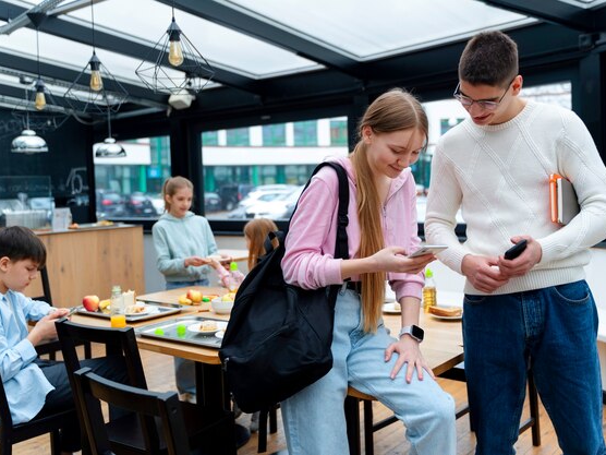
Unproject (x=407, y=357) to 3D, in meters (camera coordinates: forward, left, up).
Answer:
(1.61, -0.27, -0.34)

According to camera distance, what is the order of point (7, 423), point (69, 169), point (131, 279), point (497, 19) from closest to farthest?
point (7, 423) → point (497, 19) → point (131, 279) → point (69, 169)

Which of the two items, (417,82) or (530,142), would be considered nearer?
(530,142)

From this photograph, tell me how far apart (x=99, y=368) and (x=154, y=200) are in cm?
546

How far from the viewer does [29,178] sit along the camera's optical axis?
7.97 meters

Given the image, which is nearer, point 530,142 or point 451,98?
point 530,142

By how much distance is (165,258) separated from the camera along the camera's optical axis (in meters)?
3.82

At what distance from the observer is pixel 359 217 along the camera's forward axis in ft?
5.40

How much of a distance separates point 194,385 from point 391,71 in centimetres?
299

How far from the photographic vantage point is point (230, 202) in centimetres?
687

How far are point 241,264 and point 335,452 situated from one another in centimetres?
454

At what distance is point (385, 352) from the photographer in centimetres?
163

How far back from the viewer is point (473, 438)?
321cm

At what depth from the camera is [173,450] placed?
4.48 ft

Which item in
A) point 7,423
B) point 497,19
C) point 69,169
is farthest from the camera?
point 69,169

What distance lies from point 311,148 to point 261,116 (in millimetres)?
683

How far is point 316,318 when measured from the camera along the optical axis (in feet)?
5.09

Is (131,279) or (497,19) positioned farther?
(131,279)

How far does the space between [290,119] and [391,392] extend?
4.91 meters

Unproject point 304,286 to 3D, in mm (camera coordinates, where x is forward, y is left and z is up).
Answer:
(1570, -4, -149)

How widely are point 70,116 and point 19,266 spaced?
6.32 m

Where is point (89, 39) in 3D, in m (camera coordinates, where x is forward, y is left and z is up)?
(4.99, 1.72, 1.52)

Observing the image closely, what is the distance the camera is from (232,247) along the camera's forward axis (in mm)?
6488
